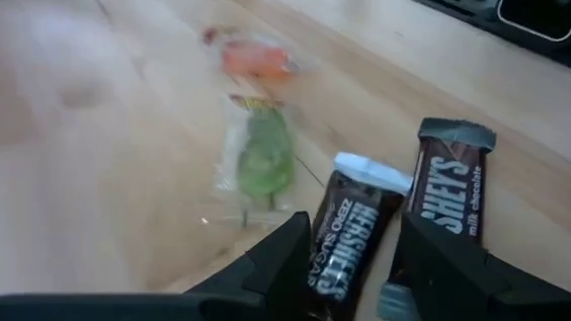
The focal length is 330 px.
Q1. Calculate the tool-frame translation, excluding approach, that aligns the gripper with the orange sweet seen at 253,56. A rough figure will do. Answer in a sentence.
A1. The sideways and vertical offset from the gripper's axis to the orange sweet seen at 253,56 is 0.05 m left and 0.05 m up.

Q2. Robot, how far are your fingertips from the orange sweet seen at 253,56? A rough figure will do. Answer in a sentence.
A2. The straight-line distance between the gripper tips and the orange sweet seen at 253,56 is 0.13 m.

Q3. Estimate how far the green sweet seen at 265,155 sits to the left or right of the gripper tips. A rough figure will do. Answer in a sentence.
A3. The left/right gap between the gripper fingers and the green sweet seen at 265,155 measures 0.04 m left.

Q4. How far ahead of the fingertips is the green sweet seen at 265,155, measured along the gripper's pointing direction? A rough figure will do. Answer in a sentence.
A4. Depth-wise, along the approach, the green sweet seen at 265,155 lies in front of the fingers by 0.04 m.

